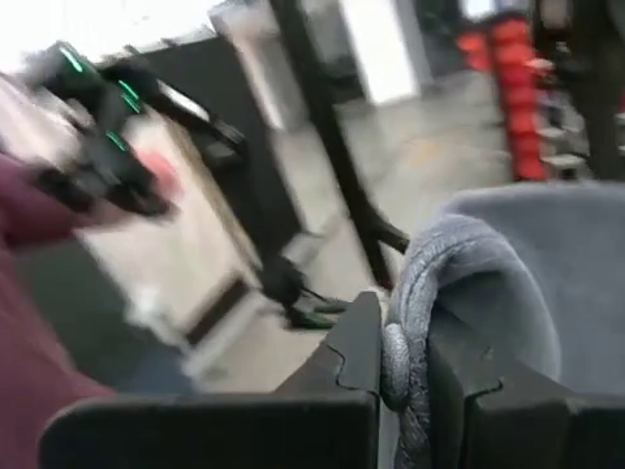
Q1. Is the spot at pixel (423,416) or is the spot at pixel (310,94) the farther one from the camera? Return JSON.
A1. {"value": "spot at pixel (310,94)"}

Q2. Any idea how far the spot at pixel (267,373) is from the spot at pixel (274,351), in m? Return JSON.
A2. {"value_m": 0.16}

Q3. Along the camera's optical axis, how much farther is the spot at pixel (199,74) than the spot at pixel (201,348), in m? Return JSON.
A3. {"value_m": 0.38}

